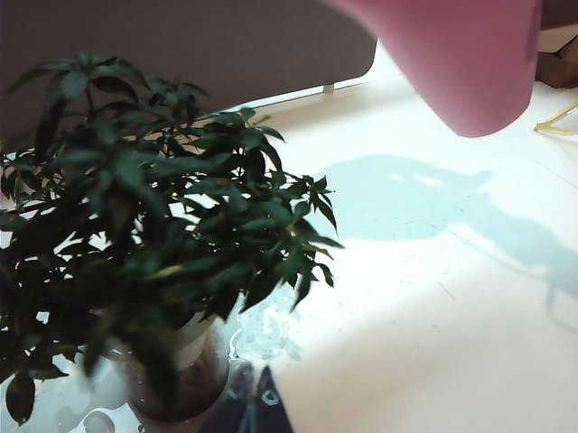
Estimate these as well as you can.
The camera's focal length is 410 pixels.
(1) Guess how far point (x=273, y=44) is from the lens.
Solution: 75.6 cm
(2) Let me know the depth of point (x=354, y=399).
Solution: 41.8 cm
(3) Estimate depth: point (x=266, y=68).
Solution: 78.2 cm
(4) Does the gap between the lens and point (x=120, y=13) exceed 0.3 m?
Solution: yes
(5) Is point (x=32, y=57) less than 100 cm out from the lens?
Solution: yes
